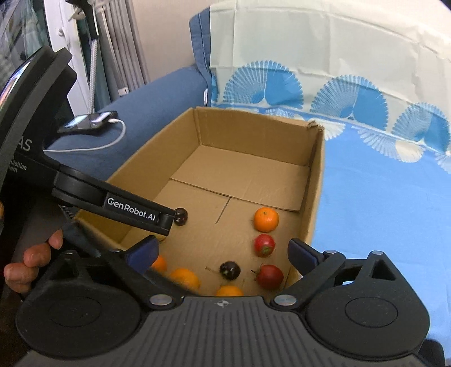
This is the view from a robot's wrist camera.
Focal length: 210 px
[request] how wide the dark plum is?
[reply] Best guess: 2.8 cm.
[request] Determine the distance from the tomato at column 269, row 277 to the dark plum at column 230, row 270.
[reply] It comes to 5.2 cm.
